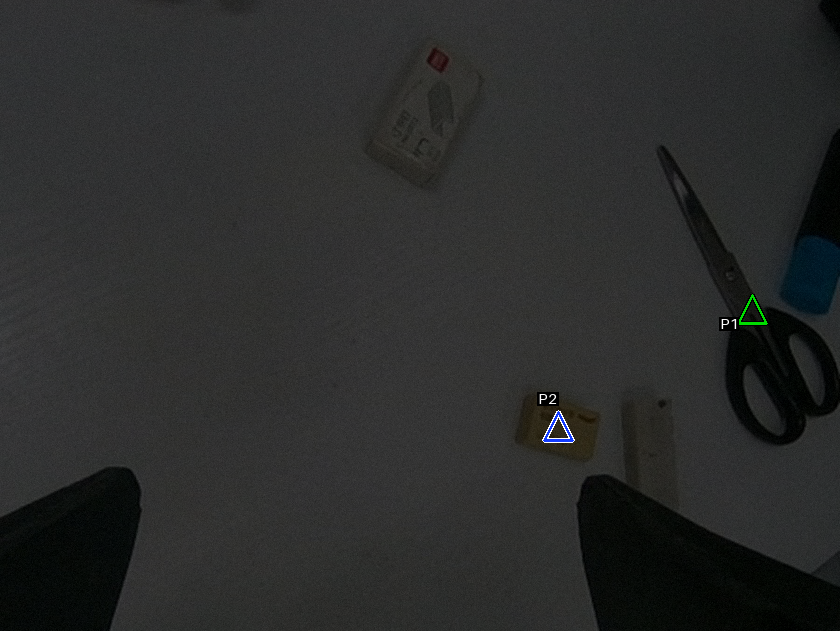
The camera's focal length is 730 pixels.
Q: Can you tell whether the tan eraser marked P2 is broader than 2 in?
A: no
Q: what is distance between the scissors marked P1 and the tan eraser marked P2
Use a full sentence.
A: As the crow flies, the scissors marked P1 to the tan eraser marked P2 is 5.1 in.
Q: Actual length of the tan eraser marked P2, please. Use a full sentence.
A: The real-world length of the tan eraser marked P2 comes to approximately 1.4 in.
